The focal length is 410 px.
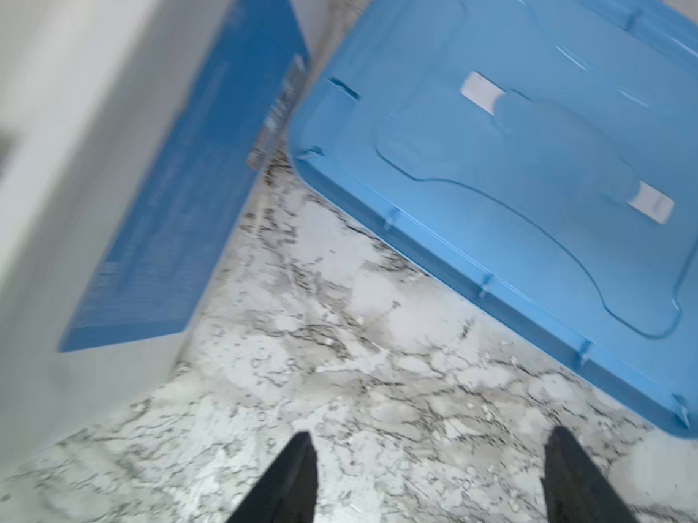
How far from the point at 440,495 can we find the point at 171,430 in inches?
6.77

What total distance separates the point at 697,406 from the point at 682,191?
0.134 m

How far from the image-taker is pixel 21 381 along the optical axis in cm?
16.4

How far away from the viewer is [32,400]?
0.175 metres

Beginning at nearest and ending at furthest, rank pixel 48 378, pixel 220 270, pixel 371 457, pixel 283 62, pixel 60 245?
pixel 60 245
pixel 48 378
pixel 283 62
pixel 371 457
pixel 220 270

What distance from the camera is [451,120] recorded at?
27.5 centimetres

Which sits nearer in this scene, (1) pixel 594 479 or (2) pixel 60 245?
(1) pixel 594 479

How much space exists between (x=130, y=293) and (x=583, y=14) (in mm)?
331

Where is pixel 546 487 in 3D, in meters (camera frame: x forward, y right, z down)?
(0.094, 0.047, 0.050)

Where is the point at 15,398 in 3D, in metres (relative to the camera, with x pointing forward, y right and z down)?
(0.166, -0.109, 0.042)

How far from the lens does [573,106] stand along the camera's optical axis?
26.3 centimetres

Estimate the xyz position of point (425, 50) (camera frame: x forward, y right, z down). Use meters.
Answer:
(0.283, 0.056, -0.144)

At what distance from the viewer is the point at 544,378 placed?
0.846 ft

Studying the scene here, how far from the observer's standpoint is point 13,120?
13.10 inches

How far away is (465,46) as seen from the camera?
0.278 metres

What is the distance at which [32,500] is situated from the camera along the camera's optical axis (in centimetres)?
29.9

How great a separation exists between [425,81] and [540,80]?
0.274 ft

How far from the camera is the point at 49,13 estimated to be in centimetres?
34.0

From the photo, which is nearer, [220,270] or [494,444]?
[494,444]

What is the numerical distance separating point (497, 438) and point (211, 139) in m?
0.232

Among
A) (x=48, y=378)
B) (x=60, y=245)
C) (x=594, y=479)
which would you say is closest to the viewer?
(x=594, y=479)

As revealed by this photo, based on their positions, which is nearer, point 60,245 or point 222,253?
point 60,245

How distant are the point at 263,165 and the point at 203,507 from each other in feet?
0.657
